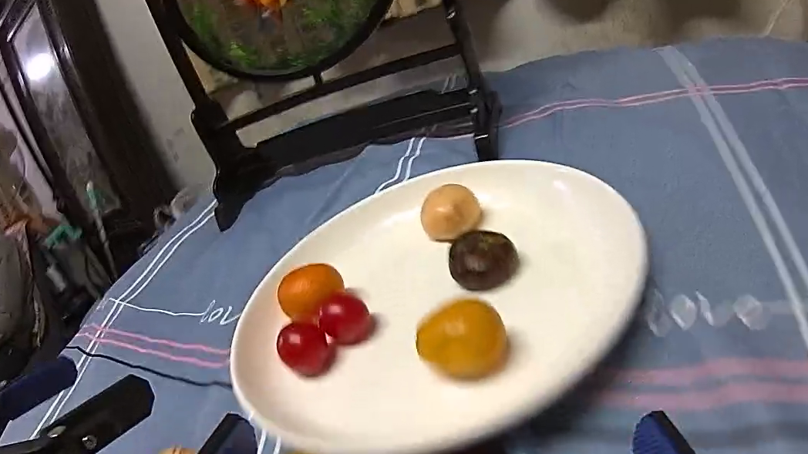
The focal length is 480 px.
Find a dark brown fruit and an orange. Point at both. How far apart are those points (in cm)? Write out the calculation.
Dark brown fruit: at (482, 257), depth ≈ 27.8 cm
Orange: at (306, 287), depth ≈ 29.0 cm
Offset across the image ≈ 11.1 cm
Depth offset = 29.0 − 27.8 = 1.2 cm
Total distance = √(offset across the image² + depth offset²) = √(11.1² + 1.2²) = 11.2 cm
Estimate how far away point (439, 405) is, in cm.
22.8
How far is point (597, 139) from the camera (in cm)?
38.3
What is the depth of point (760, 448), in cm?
15.5
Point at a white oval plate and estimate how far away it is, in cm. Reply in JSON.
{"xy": [378, 406], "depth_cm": 24.0}
